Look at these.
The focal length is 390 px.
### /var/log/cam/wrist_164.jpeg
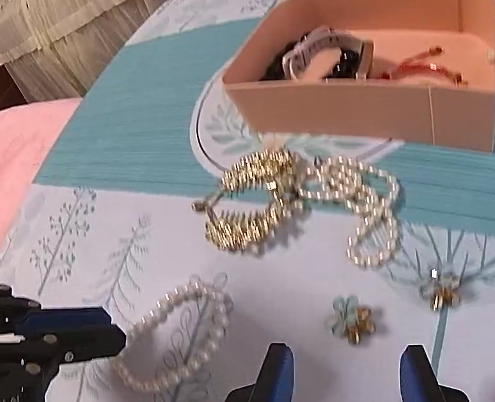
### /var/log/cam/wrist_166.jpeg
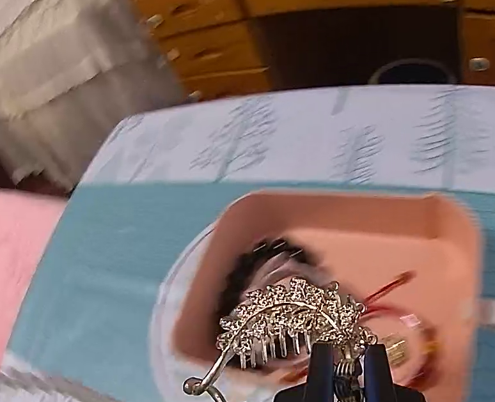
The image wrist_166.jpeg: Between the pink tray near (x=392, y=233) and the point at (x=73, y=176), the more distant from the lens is the point at (x=73, y=176).
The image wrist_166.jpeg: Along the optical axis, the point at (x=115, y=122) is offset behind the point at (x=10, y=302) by 27.0 inches.
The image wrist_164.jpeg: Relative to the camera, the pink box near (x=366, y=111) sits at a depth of 8.7 inches.
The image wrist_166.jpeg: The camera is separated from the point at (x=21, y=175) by 84.8 inches.
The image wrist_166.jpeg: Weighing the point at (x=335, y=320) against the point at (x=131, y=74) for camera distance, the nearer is the point at (x=335, y=320).
